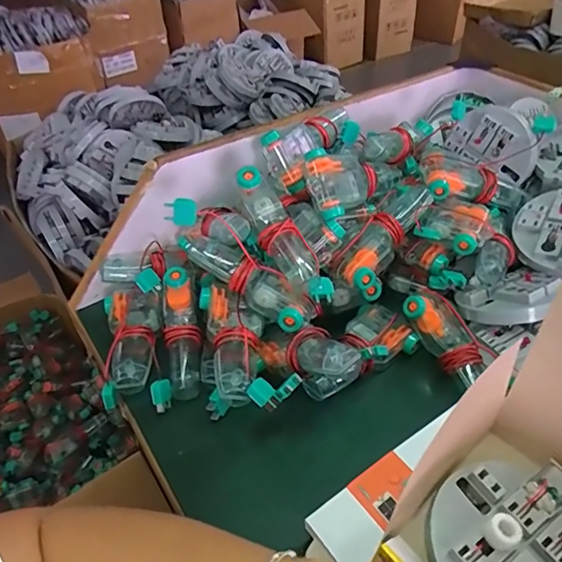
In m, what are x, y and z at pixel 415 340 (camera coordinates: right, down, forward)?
(0.126, 0.056, 0.465)

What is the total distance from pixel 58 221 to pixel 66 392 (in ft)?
1.238

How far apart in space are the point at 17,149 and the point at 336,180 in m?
0.930

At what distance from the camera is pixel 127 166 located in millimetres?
767

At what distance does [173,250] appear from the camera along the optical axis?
1.768 ft

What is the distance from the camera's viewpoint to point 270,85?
1.079 metres

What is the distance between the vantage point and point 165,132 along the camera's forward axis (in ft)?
2.897

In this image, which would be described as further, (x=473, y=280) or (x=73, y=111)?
(x=73, y=111)

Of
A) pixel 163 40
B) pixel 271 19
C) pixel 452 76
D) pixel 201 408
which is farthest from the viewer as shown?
pixel 271 19

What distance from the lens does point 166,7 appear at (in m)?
2.220

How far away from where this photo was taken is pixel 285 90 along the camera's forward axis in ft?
3.539

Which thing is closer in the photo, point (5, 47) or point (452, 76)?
point (452, 76)

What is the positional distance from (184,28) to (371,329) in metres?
2.054

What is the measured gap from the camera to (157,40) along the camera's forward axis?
2.177 m

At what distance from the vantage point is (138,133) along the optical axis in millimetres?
889

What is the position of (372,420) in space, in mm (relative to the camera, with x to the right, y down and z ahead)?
(80, 122, 435)

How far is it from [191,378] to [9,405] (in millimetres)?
705

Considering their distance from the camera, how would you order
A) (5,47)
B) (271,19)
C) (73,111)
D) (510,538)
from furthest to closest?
(271,19) → (5,47) → (73,111) → (510,538)

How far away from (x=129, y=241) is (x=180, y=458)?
236 mm

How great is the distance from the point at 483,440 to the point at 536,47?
157.1 cm

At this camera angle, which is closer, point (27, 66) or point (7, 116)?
point (27, 66)

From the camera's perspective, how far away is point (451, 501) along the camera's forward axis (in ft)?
1.040

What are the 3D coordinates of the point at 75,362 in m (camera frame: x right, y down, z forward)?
(-0.462, 0.183, 1.115)
